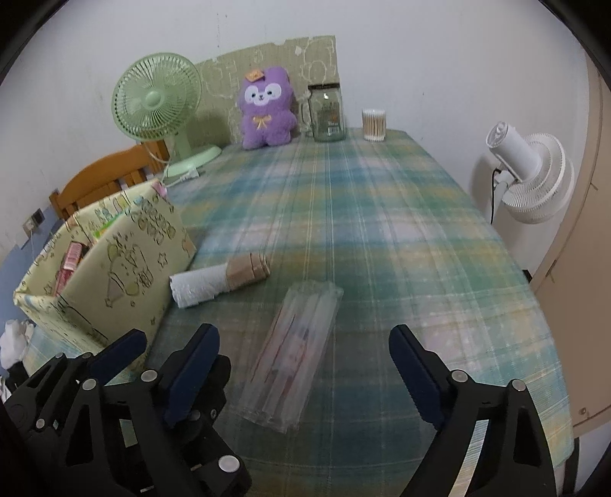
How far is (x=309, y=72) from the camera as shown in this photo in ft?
1.488

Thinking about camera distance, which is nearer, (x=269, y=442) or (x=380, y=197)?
(x=269, y=442)

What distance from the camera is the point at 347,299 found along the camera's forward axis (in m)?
0.182

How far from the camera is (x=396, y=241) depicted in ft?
0.722

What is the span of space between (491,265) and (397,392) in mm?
158

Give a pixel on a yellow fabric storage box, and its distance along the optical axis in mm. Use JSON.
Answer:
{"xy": [126, 264], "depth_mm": 143}

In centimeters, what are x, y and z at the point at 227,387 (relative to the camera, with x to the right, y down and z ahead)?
(-5.3, 8.6, 14.1)

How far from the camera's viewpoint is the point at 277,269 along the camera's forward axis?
0.215m

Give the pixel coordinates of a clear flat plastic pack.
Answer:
(296, 354)

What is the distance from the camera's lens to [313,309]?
0.508ft

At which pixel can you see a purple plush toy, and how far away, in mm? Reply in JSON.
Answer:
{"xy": [265, 107], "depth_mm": 451}

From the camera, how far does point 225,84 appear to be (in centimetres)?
47.9

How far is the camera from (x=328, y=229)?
0.248 m

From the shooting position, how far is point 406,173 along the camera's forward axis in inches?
12.98

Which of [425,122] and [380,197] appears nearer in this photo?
[380,197]

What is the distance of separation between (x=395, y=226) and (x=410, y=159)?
22.6 cm

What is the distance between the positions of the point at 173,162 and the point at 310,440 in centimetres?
67.1

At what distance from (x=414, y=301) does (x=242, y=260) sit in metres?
0.152

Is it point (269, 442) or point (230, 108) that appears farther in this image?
point (230, 108)

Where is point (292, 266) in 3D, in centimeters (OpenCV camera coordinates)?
(-1.0, 0.3, 21.6)
